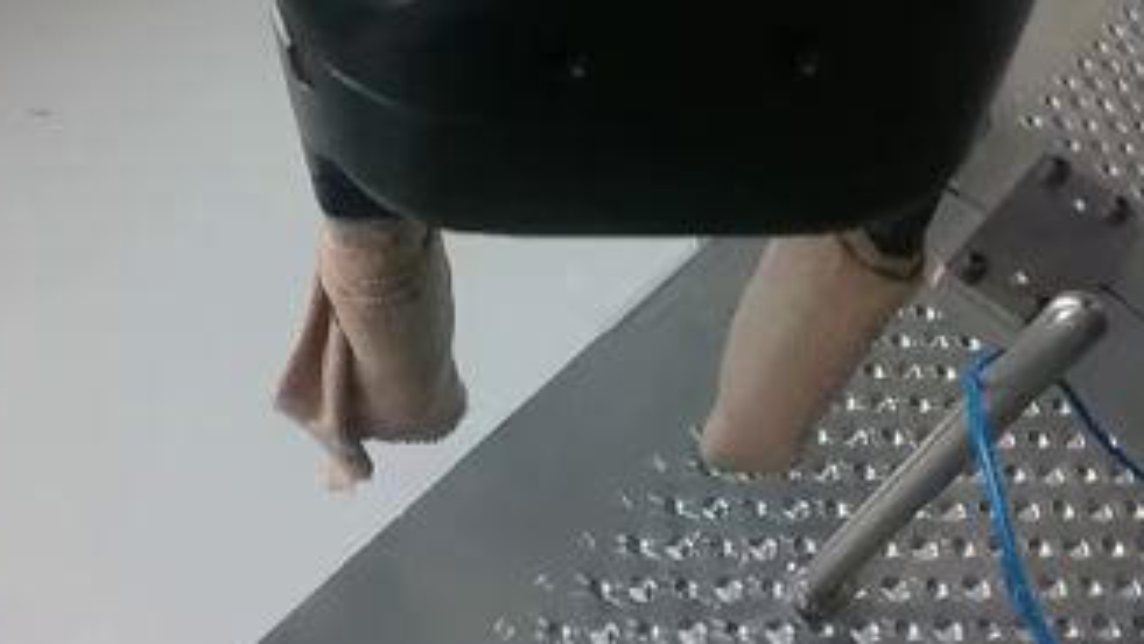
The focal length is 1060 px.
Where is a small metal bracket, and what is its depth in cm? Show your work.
Location: (1047, 246)
Edge pixels: (1003, 204), (1100, 290)
Size in the image = √((1100 - 1003)² + (290 - 204)²) = 130 px
True size ≈ 5.2 cm
Depth = focal length · true size / size in the image = 1060 · 5.2 / 130 = 42.4 cm
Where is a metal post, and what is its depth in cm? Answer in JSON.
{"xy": [1068, 327], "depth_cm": 22.0}
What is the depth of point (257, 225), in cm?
39.9
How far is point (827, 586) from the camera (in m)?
0.331
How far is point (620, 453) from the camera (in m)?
0.365
